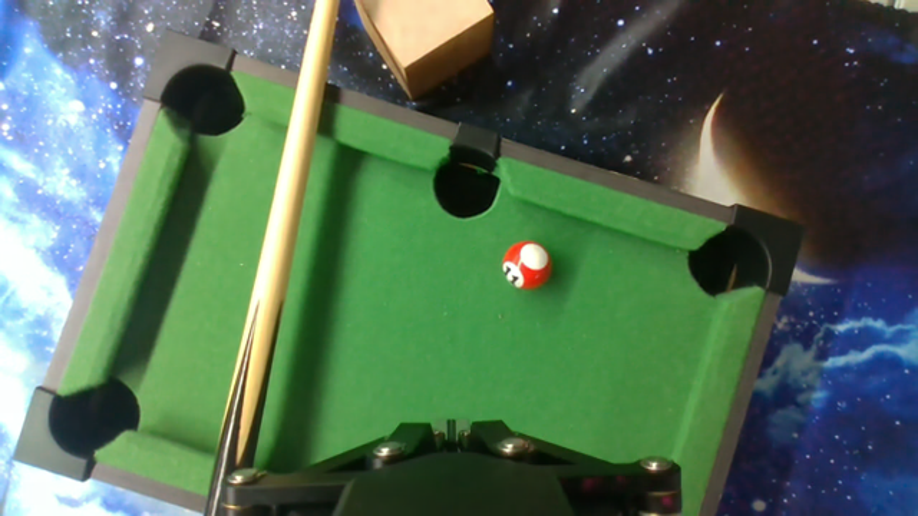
From this photo, how wide is the pool ball seen at (527, 260)? Tell me briefly. Answer: The width across the pool ball seen at (527, 260) works out to 0.9 in.
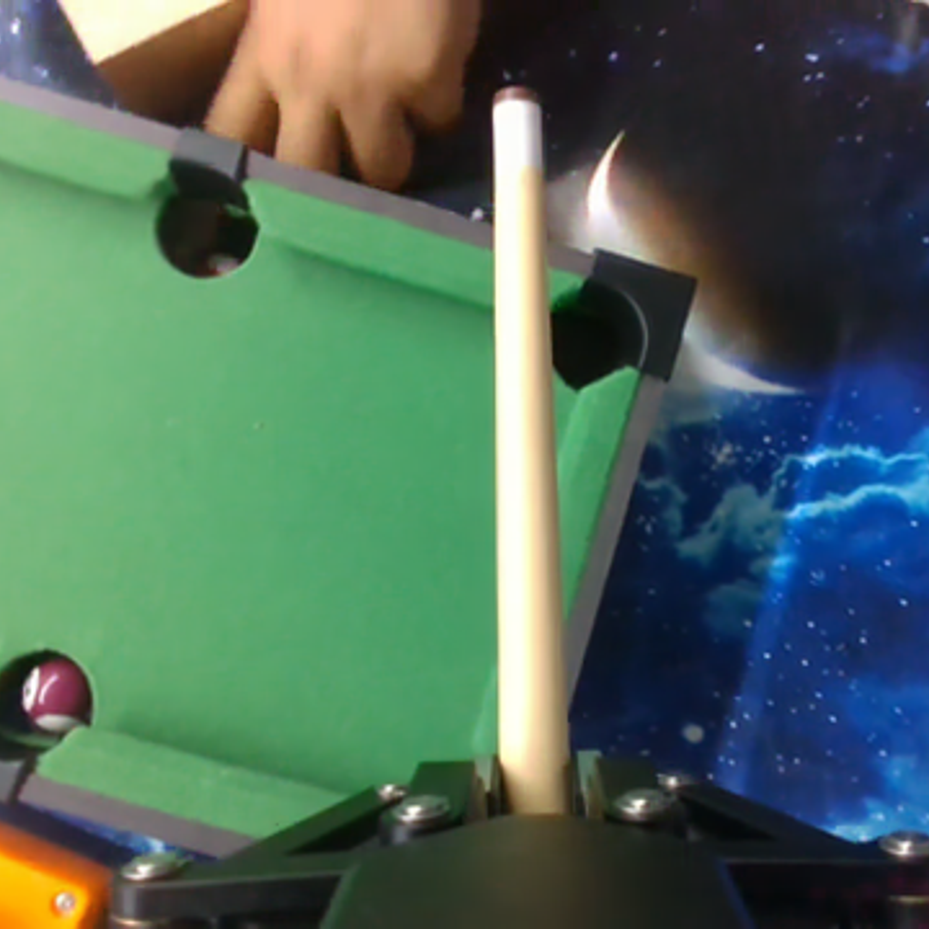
From this photo, how wide is the maroon ball seen at (58, 698)? Tell me briefly. Answer: The width across the maroon ball seen at (58, 698) works out to 0.9 in.
